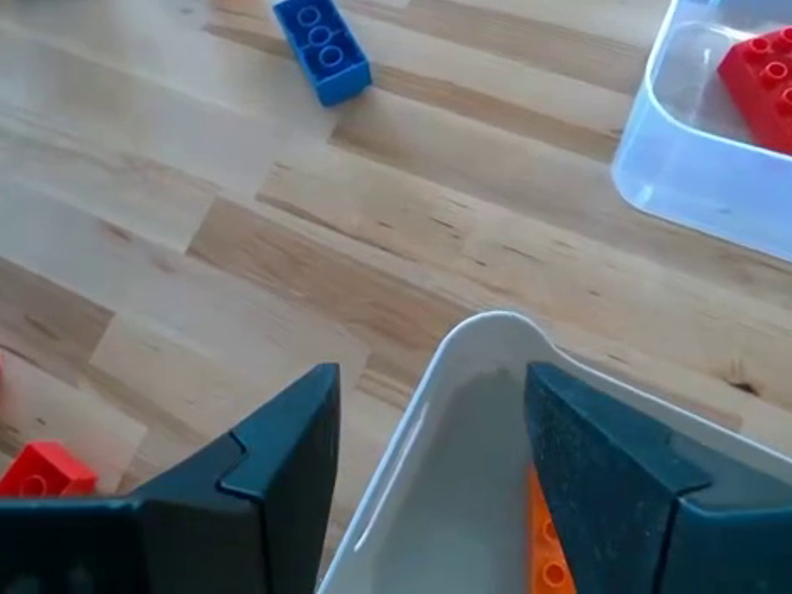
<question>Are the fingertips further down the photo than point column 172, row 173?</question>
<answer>Yes.</answer>
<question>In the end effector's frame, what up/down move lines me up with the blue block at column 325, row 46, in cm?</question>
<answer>It's 7.6 centimeters up in the gripper's frame.</answer>
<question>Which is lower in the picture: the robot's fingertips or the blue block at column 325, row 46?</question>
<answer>In the picture, the robot's fingertips appear lower than the blue block at column 325, row 46.</answer>
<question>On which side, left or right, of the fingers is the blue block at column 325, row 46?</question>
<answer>That's left.</answer>
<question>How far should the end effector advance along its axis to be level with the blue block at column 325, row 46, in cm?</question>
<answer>24.1 centimeters along the approach axis.</answer>
